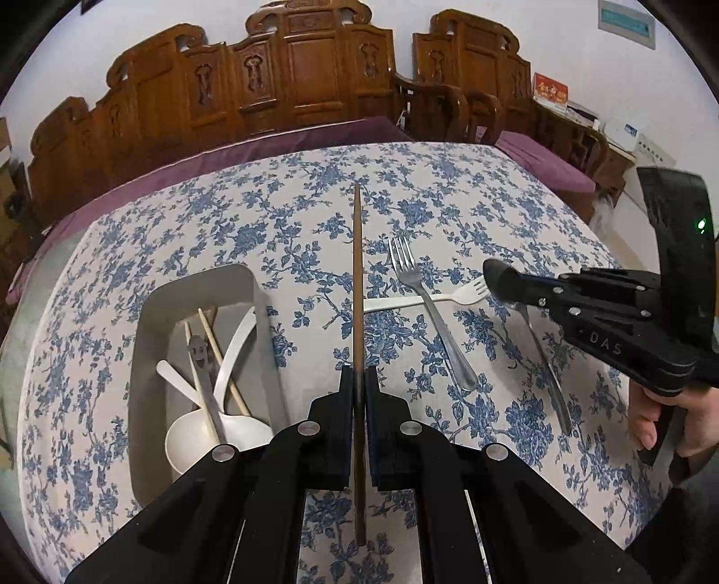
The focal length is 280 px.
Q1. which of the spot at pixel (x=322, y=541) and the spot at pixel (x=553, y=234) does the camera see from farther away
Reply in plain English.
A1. Probably the spot at pixel (x=553, y=234).

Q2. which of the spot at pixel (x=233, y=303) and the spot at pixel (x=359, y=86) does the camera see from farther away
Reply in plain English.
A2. Probably the spot at pixel (x=359, y=86).

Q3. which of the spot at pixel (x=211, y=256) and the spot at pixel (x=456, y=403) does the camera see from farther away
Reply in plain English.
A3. Probably the spot at pixel (x=211, y=256).

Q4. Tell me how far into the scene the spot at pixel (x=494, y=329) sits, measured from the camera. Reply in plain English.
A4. That's 25.3cm.

